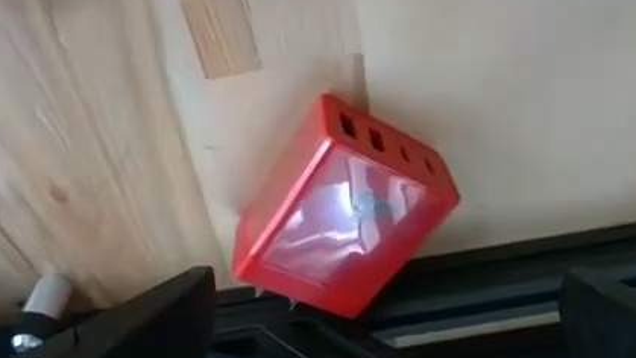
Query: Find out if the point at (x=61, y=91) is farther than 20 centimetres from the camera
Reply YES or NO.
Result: NO
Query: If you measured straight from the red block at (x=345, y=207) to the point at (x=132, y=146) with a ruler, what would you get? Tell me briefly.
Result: Just about 6.7 centimetres.
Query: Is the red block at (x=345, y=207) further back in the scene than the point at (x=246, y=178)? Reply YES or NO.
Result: NO
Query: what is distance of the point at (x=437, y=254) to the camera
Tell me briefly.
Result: 18.1 centimetres or so.
